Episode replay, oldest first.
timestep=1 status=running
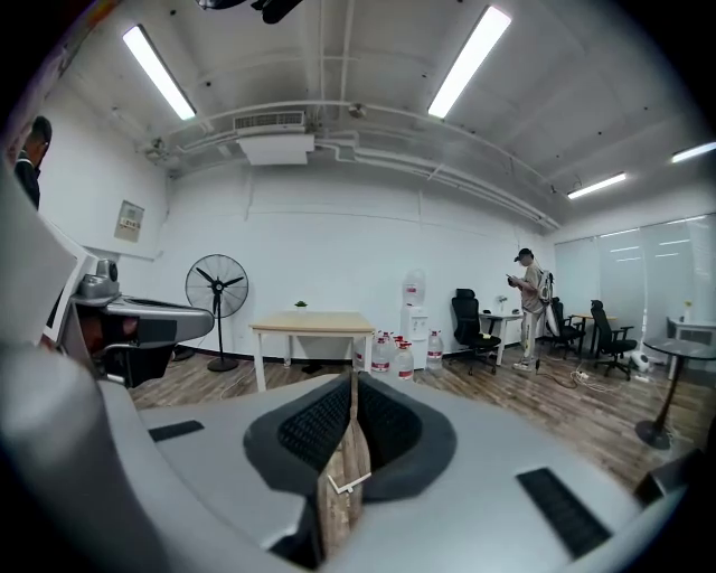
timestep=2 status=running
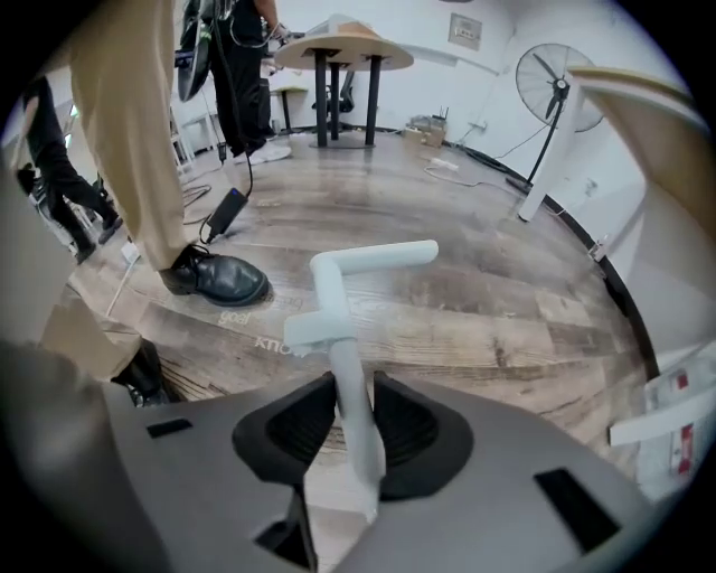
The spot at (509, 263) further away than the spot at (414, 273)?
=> Yes
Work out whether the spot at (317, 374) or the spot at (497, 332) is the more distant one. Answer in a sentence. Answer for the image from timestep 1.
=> Between the spot at (317, 374) and the spot at (497, 332), the object deeper in the scene is the spot at (497, 332).
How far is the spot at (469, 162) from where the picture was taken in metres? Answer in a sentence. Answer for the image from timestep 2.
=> From the look of it, the spot at (469, 162) is 1.23 m from the camera.
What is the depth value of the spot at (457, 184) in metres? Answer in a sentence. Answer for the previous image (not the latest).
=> The estimated depth of the spot at (457, 184) from the camera is 2.05 m.
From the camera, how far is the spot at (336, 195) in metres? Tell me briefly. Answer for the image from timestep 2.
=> The spot at (336, 195) is at a depth of 0.48 m.
